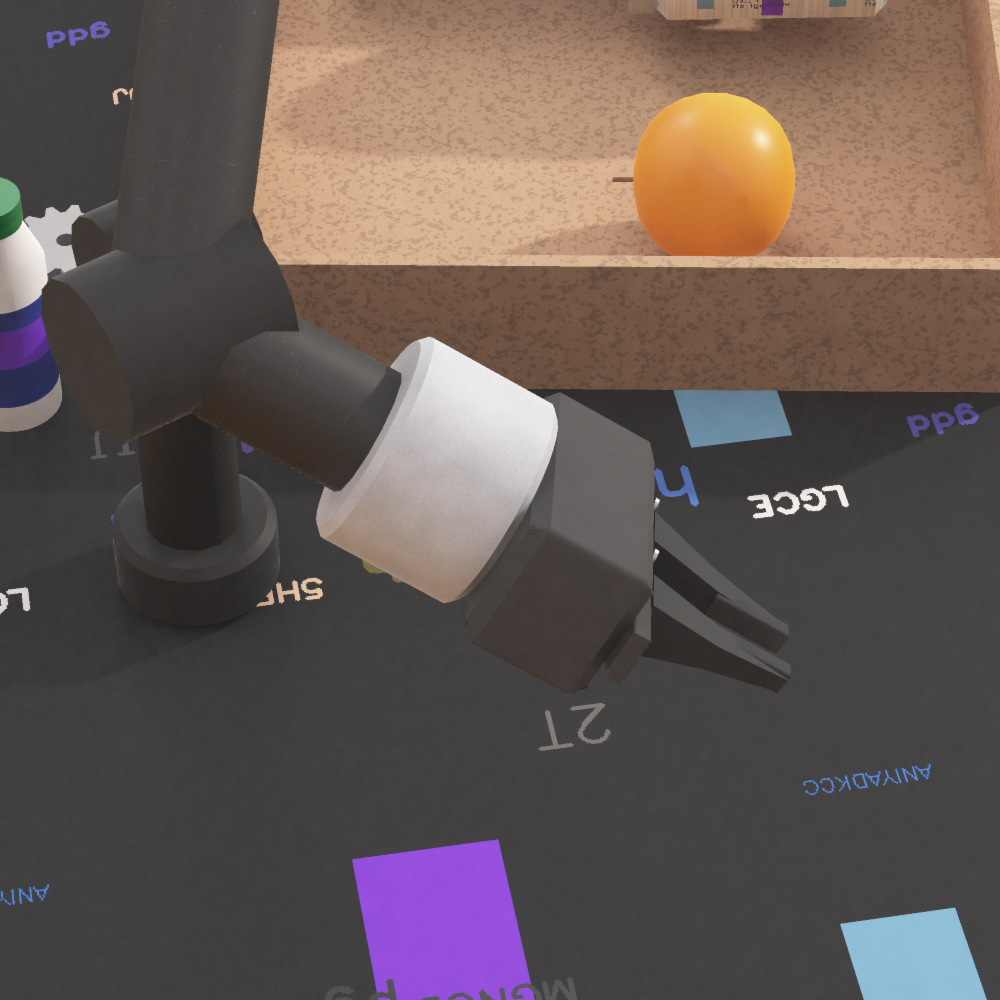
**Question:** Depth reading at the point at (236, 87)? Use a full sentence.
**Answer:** By my estimate, the point at (236, 87) is 1.05 m from the camera.

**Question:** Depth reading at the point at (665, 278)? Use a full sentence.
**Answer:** By my estimate, the point at (665, 278) is 1.57 m from the camera.

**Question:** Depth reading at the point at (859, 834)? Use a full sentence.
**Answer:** By my estimate, the point at (859, 834) is 1.42 m from the camera.

